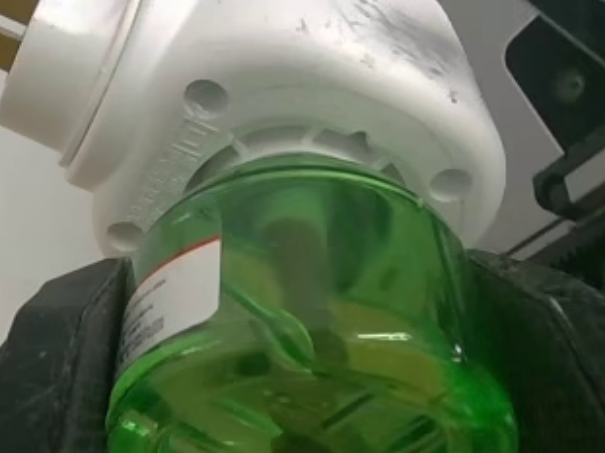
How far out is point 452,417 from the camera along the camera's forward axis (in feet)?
0.24

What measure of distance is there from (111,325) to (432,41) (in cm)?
5.7

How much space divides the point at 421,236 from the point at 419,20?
3.7cm

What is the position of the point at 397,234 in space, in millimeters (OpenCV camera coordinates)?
(10, 1, 83)

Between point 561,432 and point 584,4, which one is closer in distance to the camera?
point 561,432

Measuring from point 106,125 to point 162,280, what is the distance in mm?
25

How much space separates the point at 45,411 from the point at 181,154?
40mm

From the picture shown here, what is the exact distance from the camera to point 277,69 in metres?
0.09

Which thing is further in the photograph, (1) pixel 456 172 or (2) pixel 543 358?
(1) pixel 456 172

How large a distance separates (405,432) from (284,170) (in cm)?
3.0

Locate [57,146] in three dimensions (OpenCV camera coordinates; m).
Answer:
(-0.032, -0.010, 0.097)

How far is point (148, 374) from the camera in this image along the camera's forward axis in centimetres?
7.2

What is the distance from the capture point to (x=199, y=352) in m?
0.07

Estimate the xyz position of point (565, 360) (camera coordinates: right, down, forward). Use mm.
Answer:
(24, 12, 72)

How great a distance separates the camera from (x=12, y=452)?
0.198ft

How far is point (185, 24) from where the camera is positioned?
0.09m

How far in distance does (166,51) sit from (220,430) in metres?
0.04

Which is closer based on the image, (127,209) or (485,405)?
(485,405)

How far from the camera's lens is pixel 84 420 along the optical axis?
7.0cm

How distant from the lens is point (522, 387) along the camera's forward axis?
3.12 inches

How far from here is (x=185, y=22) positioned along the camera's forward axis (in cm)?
9.3
